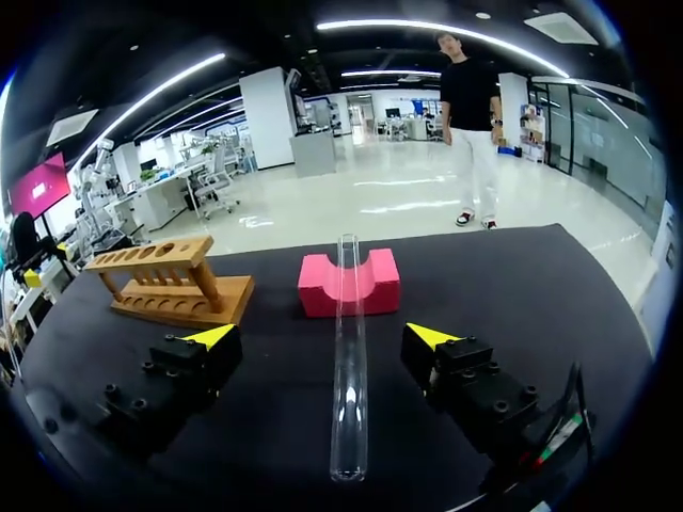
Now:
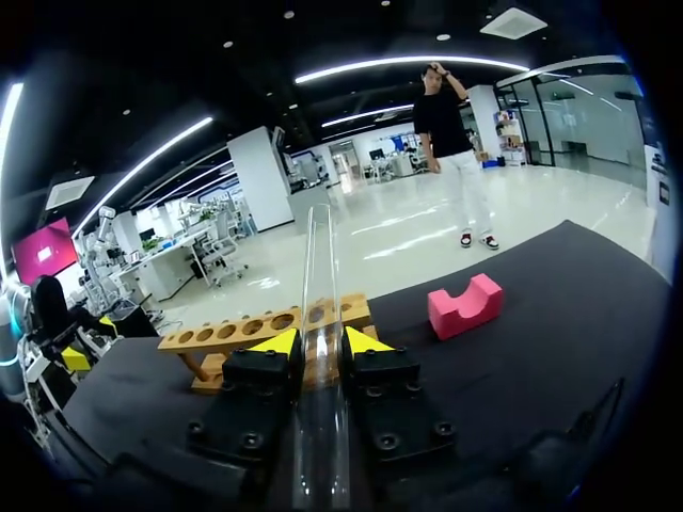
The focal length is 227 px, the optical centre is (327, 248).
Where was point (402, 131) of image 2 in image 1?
[425, 97]
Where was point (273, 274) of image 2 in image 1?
[264, 213]
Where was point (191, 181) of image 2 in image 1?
[198, 115]
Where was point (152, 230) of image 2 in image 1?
[154, 161]
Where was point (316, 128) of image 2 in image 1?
[335, 76]
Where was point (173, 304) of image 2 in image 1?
[162, 234]
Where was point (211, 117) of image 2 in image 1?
[224, 54]
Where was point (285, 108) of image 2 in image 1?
[303, 51]
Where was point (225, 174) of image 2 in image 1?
[235, 110]
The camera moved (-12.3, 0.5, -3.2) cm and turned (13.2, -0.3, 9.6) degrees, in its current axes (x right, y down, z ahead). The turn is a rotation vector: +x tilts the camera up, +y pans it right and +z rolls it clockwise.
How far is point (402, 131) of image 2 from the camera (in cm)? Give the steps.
Same point in image 1: (425, 97)
Lens distortion: too large to triangulate
Depth ≈ 547.2 cm
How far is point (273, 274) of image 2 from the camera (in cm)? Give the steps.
Same point in image 1: (264, 213)
Lens distortion: small
With the camera's turn undone = (264, 213) rotated by (-13.2, 0.3, -9.6) degrees = (265, 276)
Shift in x = 265 − 273 = -8 px, too small to triangulate
Depth ≈ 266.7 cm
